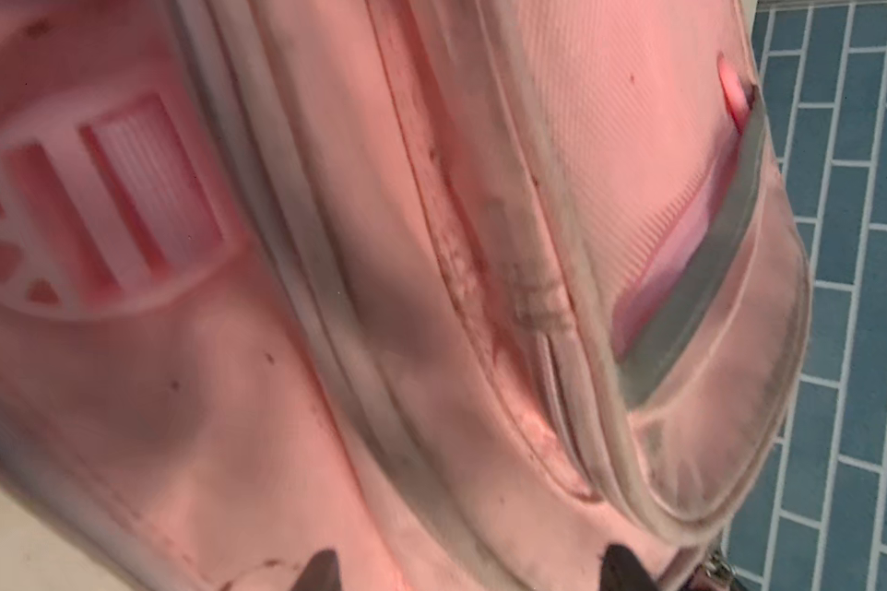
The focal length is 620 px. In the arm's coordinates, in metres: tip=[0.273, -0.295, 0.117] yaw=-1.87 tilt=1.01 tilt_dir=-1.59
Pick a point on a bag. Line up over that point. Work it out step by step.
Bag: pixel (298, 221)
Going straight down, the gripper lands at: (297, 485)
Error right in the picture ~ -0.006 m
Error up in the picture ~ 0.049 m
Picture right, in the arm's axes = (cos(yaw), sin(yaw)) = (cos(-1.87), sin(-1.87)) = (-0.295, -0.956)
Picture up, in the arm's axes = (-sin(yaw), cos(yaw)) = (0.956, -0.295)
Move = error right * picture right + error up * picture up = -0.006 * (-0.295, -0.956) + 0.049 * (0.956, -0.295) = (0.049, -0.009) m
New position = tip + move = (0.273, -0.295) + (0.049, -0.009) = (0.322, -0.304) m
Distance to move = sqrt(0.049**2 + (-0.009)**2) = 0.050 m
Lined up already (within 0.02 m)? 0.050 >= 0.02, so no
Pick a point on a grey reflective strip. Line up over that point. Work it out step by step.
Grey reflective strip: pixel (660, 344)
Going straight down, the gripper lands at: (297, 485)
Error right in the picture ~ 0.057 m
Error up in the picture ~ 0.015 m
Picture right, in the arm's axes = (cos(yaw), sin(yaw)) = (cos(-1.87), sin(-1.87)) = (-0.295, -0.956)
Picture up, in the arm's axes = (-sin(yaw), cos(yaw)) = (0.956, -0.295)
Move = error right * picture right + error up * picture up = 0.057 * (-0.295, -0.956) + 0.015 * (0.956, -0.295) = (-0.002, -0.059) m
New position = tip + move = (0.273, -0.295) + (-0.002, -0.059) = (0.271, -0.354) m
Distance to move = sqrt((-0.002)**2 + (-0.059)**2) = 0.059 m
Lined up already (within 0.02 m)? 0.059 >= 0.02, so no
